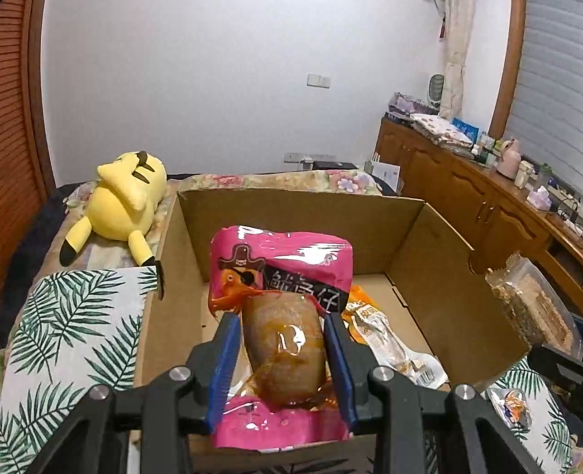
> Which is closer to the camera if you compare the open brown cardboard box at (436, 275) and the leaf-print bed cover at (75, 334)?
the leaf-print bed cover
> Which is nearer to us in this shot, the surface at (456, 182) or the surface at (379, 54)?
the surface at (456, 182)
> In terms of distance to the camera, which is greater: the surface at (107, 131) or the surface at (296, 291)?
the surface at (107, 131)
